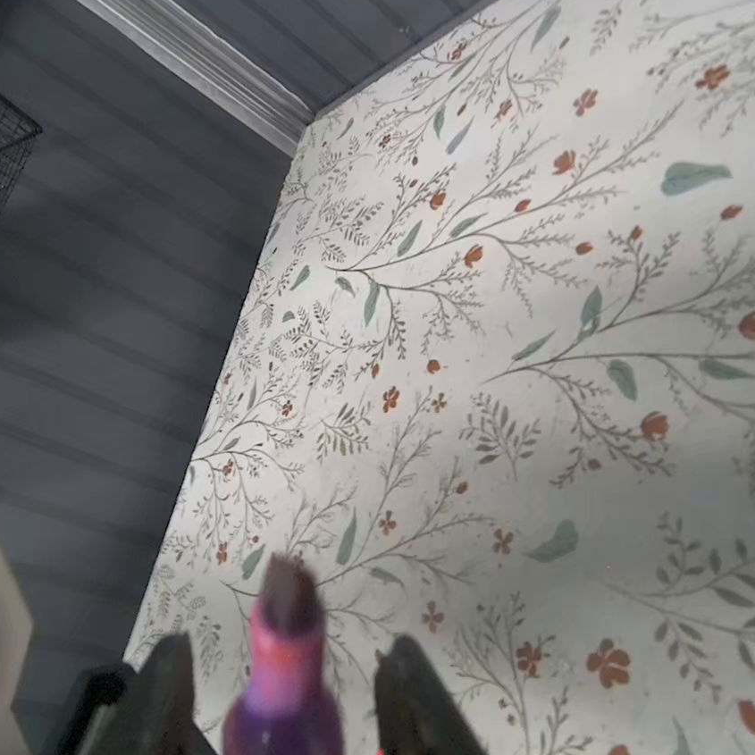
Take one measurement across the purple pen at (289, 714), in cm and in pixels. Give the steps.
Real size: about 1.3 cm
Edges: (228, 714), (339, 714)
Apparent size = 339 - 228 = 111 px
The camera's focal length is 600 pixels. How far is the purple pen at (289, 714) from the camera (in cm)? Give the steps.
Depth = focal length * real size / apparent size = 600 * 1.3 / 111 = 7.0 cm
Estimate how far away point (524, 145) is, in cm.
40.1
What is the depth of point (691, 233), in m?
0.280
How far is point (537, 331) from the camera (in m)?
0.331
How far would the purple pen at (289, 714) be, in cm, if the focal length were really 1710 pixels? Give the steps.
Depth = focal length * real size / apparent size = 1710 * 1.3 / 111 = 20.0 cm
